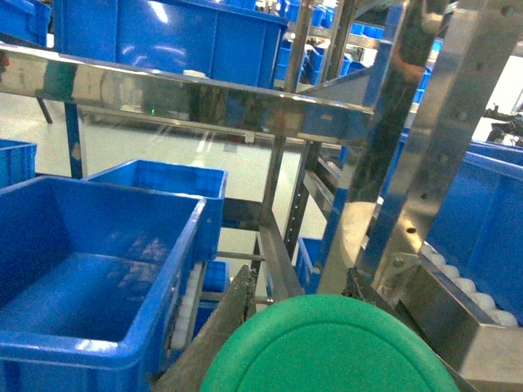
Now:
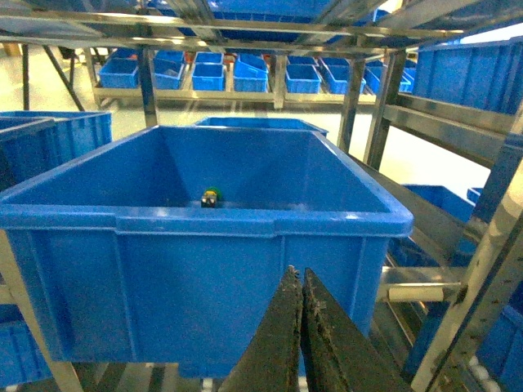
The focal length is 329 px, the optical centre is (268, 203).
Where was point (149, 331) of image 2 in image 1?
out of view
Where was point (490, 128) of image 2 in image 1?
hidden
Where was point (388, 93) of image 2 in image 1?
[308, 159]
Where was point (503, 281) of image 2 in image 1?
hidden
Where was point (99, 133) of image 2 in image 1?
[15, 165]
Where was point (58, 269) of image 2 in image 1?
out of view
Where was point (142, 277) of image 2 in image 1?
out of view
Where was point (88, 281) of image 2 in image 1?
out of view
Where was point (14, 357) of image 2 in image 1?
out of view
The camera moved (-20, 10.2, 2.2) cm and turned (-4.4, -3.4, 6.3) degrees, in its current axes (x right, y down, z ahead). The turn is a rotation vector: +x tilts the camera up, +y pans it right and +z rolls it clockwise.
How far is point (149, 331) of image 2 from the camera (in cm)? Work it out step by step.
In image 1: out of view, so can't triangulate
Depth: about 30.0 cm
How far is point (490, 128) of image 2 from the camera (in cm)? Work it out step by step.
In image 1: hidden, so can't triangulate
Depth: about 64.6 cm
